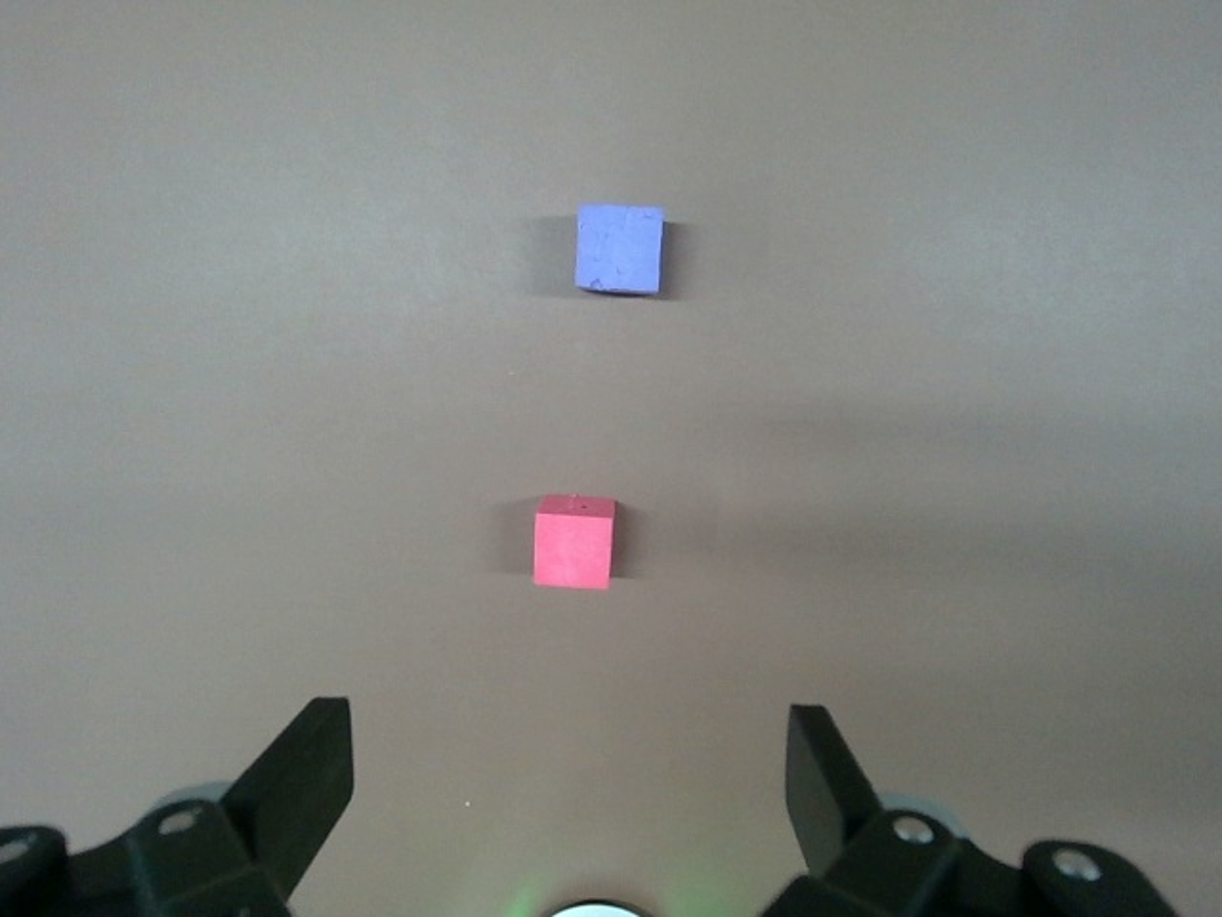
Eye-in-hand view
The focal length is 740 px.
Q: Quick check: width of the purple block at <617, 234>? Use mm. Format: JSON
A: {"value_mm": 59}
